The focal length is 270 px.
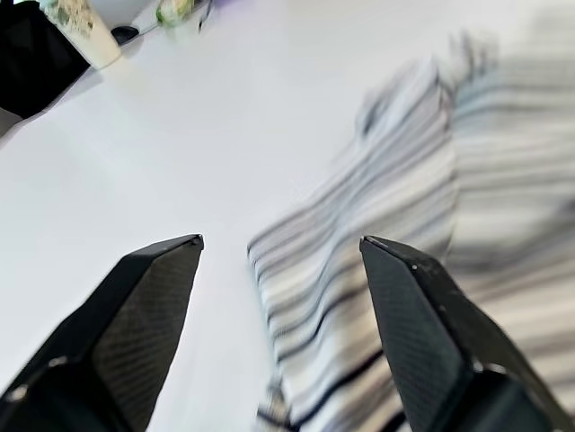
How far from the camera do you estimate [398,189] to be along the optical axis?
0.477 feet

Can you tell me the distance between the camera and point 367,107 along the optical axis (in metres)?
0.197

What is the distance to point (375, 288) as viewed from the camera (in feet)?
0.286

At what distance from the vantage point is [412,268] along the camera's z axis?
66 mm

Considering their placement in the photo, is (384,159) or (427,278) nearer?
(427,278)

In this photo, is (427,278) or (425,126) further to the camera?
(425,126)

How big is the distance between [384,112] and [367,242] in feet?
0.432

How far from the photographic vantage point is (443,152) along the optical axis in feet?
0.483

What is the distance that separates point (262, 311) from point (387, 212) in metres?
0.082

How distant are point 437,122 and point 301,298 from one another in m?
0.129

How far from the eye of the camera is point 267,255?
0.509 ft

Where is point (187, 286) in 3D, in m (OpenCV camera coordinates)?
(-0.033, 0.018, 0.088)

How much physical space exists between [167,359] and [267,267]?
81mm

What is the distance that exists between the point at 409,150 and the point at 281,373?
0.136m

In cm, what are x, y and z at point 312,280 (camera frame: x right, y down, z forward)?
(1.2, 2.5, 13.9)

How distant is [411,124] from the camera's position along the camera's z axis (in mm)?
168

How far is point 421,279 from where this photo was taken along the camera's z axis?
0.063m

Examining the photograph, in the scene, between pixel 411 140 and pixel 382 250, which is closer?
pixel 382 250

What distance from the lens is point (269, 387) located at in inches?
4.61

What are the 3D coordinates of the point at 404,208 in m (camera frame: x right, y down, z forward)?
(0.059, -0.012, 0.140)

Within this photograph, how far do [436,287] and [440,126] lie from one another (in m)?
0.134
